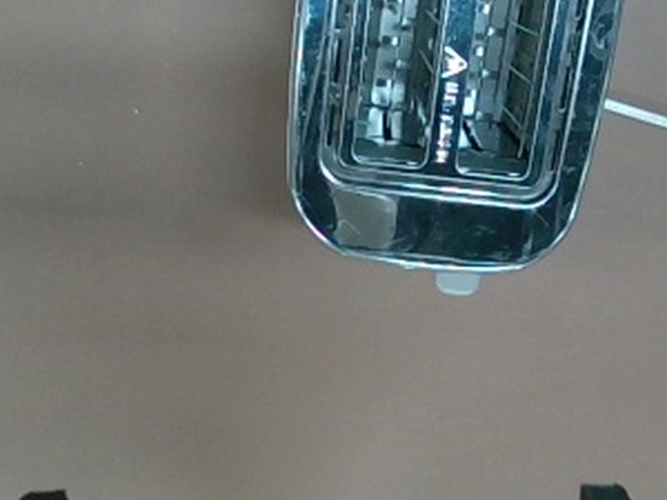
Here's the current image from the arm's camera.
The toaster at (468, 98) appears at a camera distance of 42.9 cm.
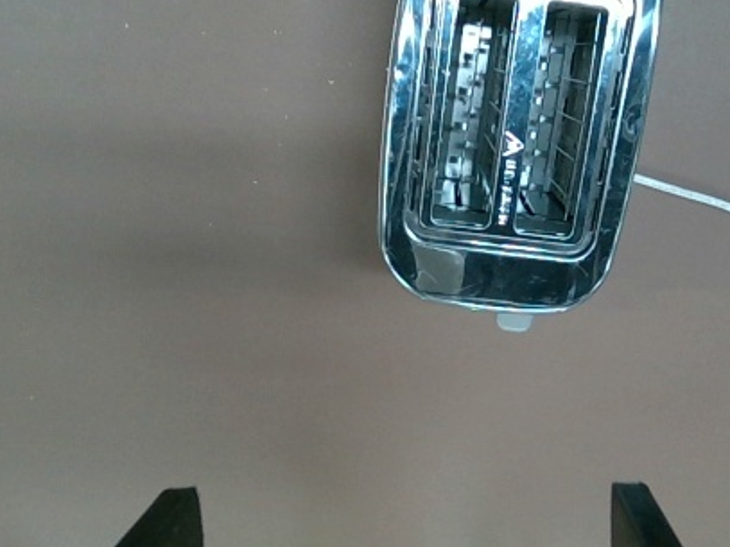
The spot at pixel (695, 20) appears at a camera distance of 52.9 cm.
